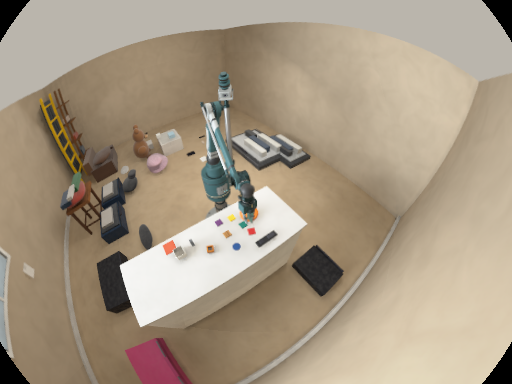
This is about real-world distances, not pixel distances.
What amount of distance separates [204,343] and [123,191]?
2.959 metres

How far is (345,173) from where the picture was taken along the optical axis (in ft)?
10.537

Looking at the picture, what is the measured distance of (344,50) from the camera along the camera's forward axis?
1961 mm

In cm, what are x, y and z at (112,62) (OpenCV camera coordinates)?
(-359.2, -324.1, 257.7)

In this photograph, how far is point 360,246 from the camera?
7.302 ft

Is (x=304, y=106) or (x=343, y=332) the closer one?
(x=343, y=332)

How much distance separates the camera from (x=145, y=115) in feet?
13.660

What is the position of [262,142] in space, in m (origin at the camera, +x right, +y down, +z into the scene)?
(0.130, -0.991, 3.485)

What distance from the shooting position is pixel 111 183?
2585 millimetres

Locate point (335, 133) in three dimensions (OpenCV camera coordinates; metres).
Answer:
(1.486, -1.093, 2.993)

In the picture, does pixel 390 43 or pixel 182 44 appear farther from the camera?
pixel 182 44

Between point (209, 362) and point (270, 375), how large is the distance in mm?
680

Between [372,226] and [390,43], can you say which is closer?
[390,43]

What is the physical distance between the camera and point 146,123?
433.3 centimetres

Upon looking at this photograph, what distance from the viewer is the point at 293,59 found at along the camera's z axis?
2818 millimetres

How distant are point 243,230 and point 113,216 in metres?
2.288

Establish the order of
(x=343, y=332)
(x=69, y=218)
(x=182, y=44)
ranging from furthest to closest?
(x=182, y=44) > (x=69, y=218) > (x=343, y=332)

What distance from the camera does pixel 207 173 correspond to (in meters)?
1.743

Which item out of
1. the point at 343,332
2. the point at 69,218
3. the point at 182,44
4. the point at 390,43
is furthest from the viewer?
the point at 182,44

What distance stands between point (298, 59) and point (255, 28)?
1568 millimetres

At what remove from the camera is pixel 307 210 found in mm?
2678

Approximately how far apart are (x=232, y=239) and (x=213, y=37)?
220.08 inches

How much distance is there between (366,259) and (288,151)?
2.338 metres
